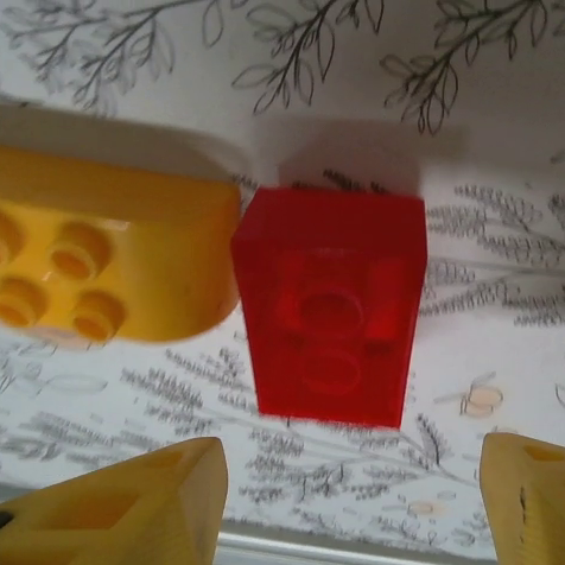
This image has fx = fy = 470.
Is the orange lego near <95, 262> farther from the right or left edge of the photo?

right

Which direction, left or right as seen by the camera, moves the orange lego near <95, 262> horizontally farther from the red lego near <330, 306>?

left

